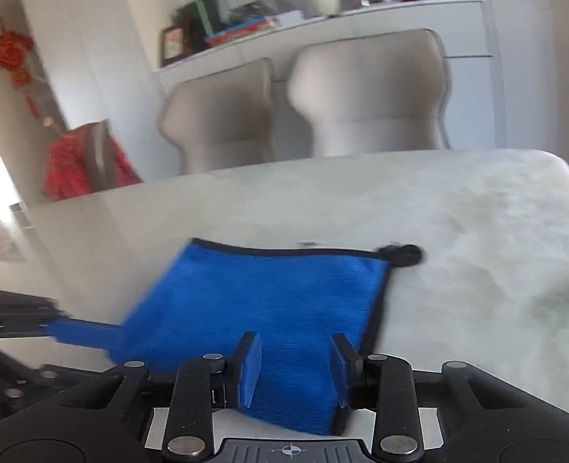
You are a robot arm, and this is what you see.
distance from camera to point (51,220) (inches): 27.5
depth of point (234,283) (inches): 10.6
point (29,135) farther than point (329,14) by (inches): 59.5
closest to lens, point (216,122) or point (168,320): point (168,320)
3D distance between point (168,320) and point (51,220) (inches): 25.3
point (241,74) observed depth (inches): 41.5
